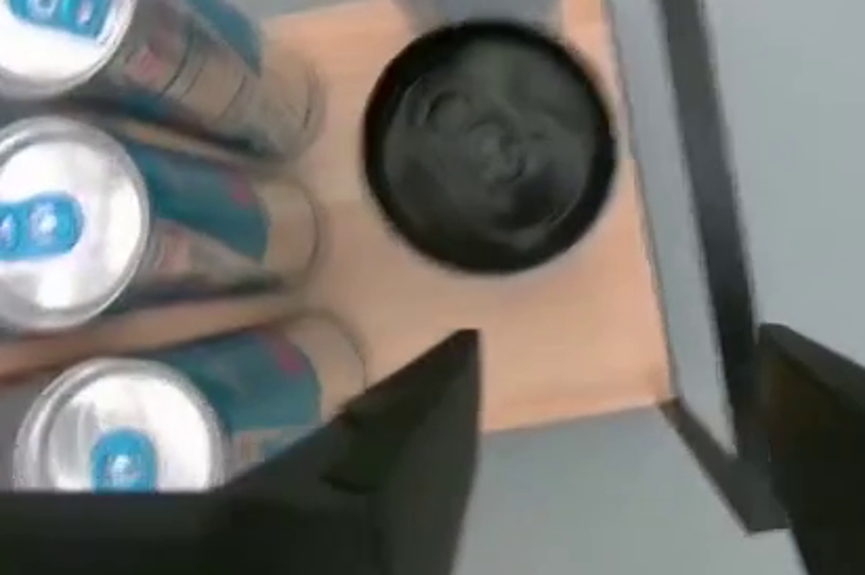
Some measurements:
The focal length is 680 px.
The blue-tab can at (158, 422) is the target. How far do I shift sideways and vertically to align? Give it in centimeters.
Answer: Left: 10.3 centimeters, down: 4.4 centimeters.
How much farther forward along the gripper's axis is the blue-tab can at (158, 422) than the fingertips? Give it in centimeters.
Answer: 4.3 centimeters.
